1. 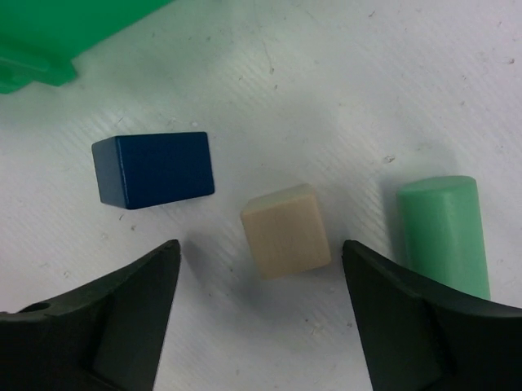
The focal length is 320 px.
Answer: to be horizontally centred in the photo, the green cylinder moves left.
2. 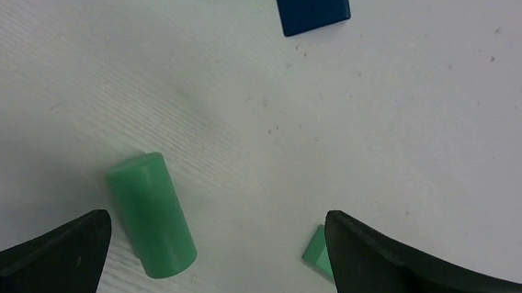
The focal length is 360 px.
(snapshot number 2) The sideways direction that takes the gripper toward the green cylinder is left.
